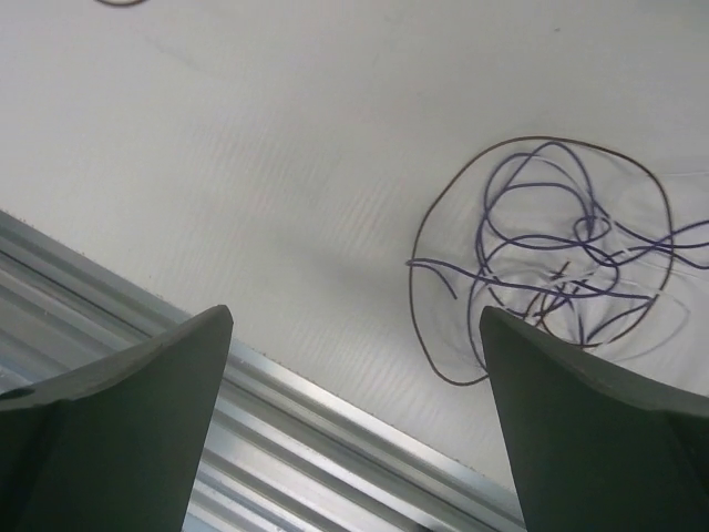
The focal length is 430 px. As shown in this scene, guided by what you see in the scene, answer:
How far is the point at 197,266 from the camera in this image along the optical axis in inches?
11.48

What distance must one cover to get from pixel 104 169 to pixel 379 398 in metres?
0.24

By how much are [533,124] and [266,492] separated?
29.7 cm

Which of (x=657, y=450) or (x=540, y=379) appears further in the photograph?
(x=540, y=379)

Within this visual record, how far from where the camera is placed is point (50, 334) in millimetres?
307

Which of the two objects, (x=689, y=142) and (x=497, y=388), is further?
(x=689, y=142)

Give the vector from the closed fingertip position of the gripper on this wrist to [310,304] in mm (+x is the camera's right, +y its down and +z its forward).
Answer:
(-30, 8, 135)

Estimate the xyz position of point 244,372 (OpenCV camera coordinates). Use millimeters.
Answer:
(-78, 73, 293)

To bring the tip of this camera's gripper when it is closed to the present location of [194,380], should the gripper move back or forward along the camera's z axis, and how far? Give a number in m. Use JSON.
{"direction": "back", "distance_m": 0.029}

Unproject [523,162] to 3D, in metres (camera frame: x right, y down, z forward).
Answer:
(0.099, -0.062, 0.265)

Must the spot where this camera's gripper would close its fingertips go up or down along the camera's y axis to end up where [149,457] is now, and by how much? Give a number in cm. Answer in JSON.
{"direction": "down", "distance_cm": 2.5}

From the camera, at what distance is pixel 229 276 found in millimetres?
290

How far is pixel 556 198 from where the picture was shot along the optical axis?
264mm

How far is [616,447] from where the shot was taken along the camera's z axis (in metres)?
0.07

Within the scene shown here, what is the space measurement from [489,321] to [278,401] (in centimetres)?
18.9

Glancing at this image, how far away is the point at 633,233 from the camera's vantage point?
259 millimetres

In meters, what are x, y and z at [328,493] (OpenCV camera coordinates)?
(-0.021, 0.155, 0.291)

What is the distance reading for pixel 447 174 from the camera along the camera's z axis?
0.887 feet

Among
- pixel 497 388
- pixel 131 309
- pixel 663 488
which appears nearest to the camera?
pixel 663 488

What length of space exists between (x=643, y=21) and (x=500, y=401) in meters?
0.25

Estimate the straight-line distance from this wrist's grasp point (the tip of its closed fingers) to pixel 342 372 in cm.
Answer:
14.6

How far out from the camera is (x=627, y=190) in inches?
10.20

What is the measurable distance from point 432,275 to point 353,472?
0.466 feet

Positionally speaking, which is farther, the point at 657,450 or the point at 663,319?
the point at 663,319

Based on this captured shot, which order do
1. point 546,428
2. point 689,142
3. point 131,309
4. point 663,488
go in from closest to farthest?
1. point 663,488
2. point 546,428
3. point 689,142
4. point 131,309

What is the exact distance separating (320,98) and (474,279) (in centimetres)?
15.0

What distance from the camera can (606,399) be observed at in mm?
77
